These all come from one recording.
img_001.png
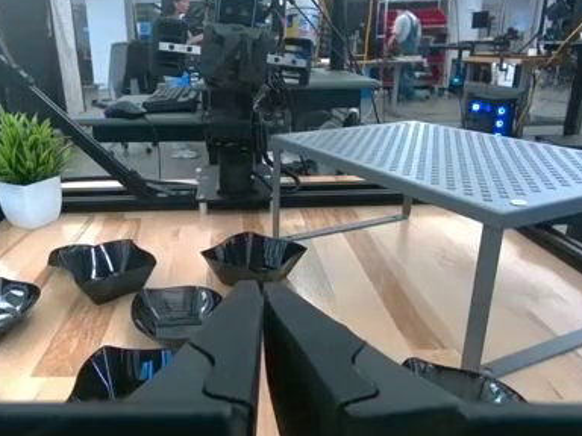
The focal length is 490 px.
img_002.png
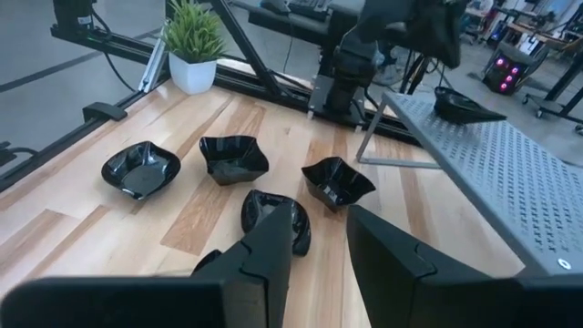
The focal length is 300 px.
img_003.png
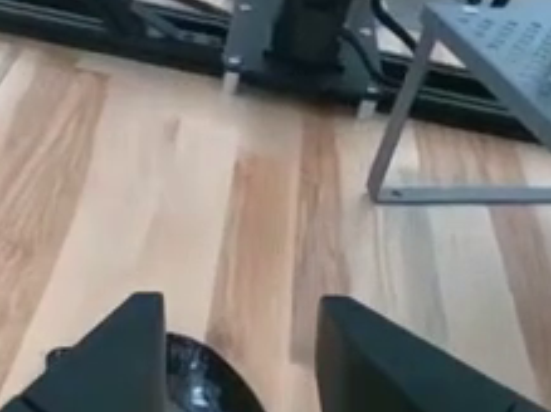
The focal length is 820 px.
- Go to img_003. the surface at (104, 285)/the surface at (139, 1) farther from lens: the surface at (139, 1)
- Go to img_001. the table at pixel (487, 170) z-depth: 0.448 m
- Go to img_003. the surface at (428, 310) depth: 0.476 m
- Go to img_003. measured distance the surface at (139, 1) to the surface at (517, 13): 0.330 m
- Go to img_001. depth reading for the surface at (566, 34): 4.065 m
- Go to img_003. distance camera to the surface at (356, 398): 0.090 m
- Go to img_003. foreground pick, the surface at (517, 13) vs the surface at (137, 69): the surface at (517, 13)
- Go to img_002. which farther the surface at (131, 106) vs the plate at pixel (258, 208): the surface at (131, 106)
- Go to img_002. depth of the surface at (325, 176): 0.457 m
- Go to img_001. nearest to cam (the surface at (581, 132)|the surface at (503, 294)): the surface at (503, 294)
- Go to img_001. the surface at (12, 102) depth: 0.650 m
